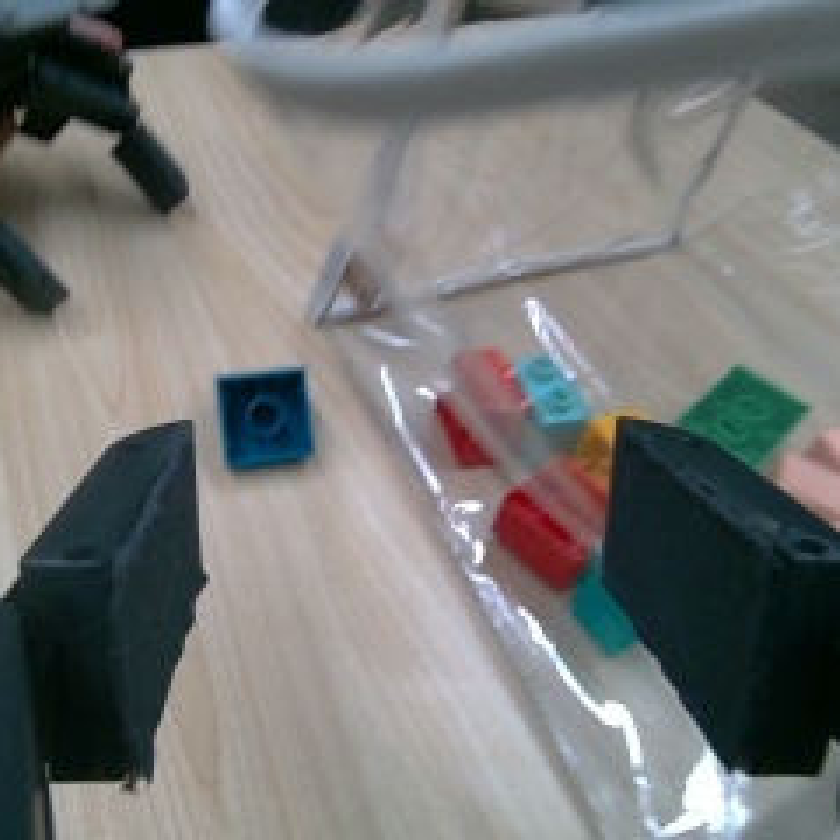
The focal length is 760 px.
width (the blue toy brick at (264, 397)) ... 3.1 centimetres.
